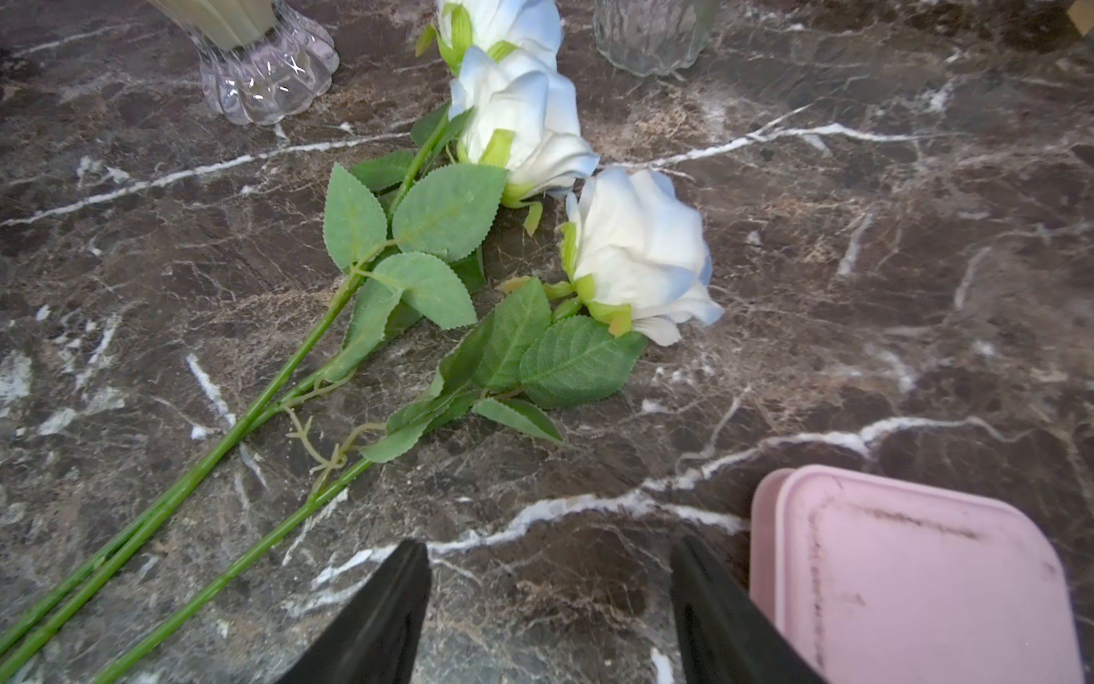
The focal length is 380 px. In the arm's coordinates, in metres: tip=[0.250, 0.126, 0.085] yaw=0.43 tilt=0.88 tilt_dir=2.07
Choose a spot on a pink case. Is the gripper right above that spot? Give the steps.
Pink case: pixel (909, 585)
Spot straight below the gripper: (559, 546)
Gap right in the image ≈ 0.117 m
Gap up in the image ≈ -0.009 m
Image right, in the arm's axes = (cos(yaw), sin(yaw)) = (cos(0.43), sin(0.43)) = (0.909, 0.417)
Image up, in the arm's axes = (-sin(yaw), cos(yaw)) = (-0.417, 0.909)
Move = gap right × image right + gap up × image up = 0.117 × (0.909, 0.417) + (-0.009) × (-0.417, 0.909) = (0.110, 0.041) m
Goal = tip + move = (0.250, 0.126) + (0.110, 0.041) = (0.360, 0.167) m
Length of the move = √(0.110² + 0.041²) = 0.117 m
Lined up (within 0.02 m)? 0.117 ≥ 0.02, so no
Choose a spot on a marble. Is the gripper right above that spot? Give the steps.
Marble: pixel (872, 138)
Spot straight below the gripper: (559, 546)
Gap right in the image ≈ 0.187 m
Gap up in the image ≈ 0.201 m
Image right, in the arm's axes = (cos(yaw), sin(yaw)) = (cos(0.43), sin(0.43)) = (0.909, 0.417)
Image up, in the arm's axes = (-sin(yaw), cos(yaw)) = (-0.417, 0.909)
Move = gap right × image right + gap up × image up = 0.187 × (0.909, 0.417) + 0.201 × (-0.417, 0.909) = (0.086, 0.261) m
Goal = tip + move = (0.250, 0.126) + (0.086, 0.261) = (0.336, 0.387) m
Length of the move = √(0.086² + 0.261²) = 0.275 m
Lined up (within 0.02 m)? 0.275 ≥ 0.02, so no
